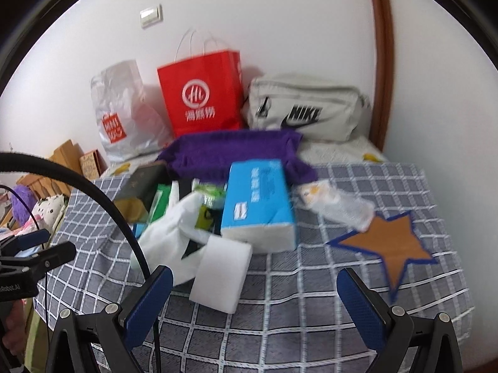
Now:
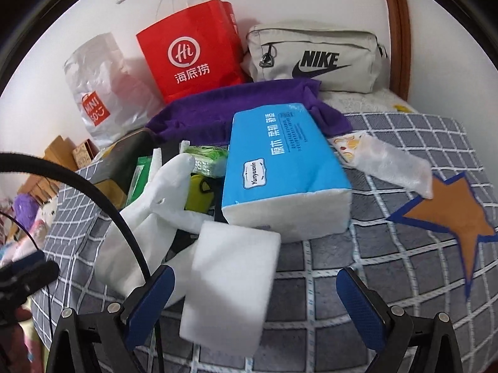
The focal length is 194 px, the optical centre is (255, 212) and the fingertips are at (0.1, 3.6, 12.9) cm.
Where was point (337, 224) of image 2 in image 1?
[288, 245]
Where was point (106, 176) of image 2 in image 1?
[134, 195]
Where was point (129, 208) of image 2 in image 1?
[158, 222]
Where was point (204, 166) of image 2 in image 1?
[209, 201]
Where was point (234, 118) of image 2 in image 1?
[231, 168]
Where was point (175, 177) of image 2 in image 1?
[192, 207]
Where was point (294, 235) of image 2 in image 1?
[262, 249]
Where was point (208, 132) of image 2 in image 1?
[211, 173]
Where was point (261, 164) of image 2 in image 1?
[245, 206]
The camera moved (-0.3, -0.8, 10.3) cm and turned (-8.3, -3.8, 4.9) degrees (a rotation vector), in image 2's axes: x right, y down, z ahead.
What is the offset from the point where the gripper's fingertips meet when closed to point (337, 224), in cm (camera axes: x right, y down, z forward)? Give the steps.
Match in image 1: (288, 245)
Lens distortion: too large to triangulate
Depth by eye ~ 14.0 cm
Right of the camera ~ 6.3 cm
Down from the camera ~ 1.0 cm
From the fingertips = (right, down, depth) - fingertips = (6.3, 1.0, 14.0) - (0.1, 3.6, 12.9) = (6.2, -2.6, 1.1) cm
Between the fingers? no
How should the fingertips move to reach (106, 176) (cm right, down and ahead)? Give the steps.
Match in image 1: (134, 195)
Lens distortion: too large to triangulate
Depth by eye ~ 18.6 cm
Right of the camera ~ -18.5 cm
Down from the camera ~ -4.5 cm
From the fingertips = (right, down, depth) - fingertips = (-18.5, -4.5, 18.6) - (0.1, 3.6, 12.9) = (-18.6, -8.1, 5.7) cm
Between the fingers? no
